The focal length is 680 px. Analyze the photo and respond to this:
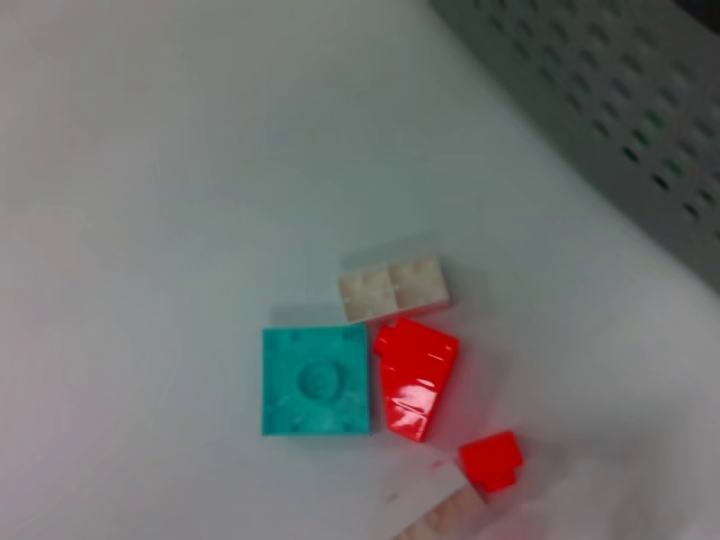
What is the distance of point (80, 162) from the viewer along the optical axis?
0.775ft

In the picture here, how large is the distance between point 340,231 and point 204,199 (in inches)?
1.88

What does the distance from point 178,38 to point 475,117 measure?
4.31 inches

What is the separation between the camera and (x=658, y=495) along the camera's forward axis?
0.191m

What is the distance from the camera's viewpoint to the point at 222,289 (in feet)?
0.720

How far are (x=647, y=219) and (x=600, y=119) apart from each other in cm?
3.7

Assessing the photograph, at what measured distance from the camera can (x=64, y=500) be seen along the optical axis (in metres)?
0.208

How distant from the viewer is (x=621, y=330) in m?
0.203

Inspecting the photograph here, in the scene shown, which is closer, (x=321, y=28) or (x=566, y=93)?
(x=566, y=93)

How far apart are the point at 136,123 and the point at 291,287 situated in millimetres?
82

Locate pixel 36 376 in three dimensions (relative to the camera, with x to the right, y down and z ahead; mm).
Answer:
(-105, 32, 219)

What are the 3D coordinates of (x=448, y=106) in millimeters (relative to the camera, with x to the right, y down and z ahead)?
(27, -56, 227)

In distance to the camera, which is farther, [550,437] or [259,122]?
[259,122]

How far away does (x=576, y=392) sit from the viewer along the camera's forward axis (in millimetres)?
200

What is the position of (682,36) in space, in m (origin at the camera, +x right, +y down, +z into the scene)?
(0.058, -0.044, 0.126)

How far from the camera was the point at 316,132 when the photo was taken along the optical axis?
9.05 inches

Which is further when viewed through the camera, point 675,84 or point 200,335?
point 200,335

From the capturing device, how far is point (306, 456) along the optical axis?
0.669ft

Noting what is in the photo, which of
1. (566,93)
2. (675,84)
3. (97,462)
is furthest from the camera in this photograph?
(97,462)

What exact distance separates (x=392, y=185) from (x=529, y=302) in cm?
5.8

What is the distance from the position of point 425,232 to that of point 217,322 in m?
0.072

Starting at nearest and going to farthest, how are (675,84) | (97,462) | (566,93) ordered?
(675,84) < (566,93) < (97,462)

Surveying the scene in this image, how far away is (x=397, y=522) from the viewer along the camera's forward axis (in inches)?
7.67
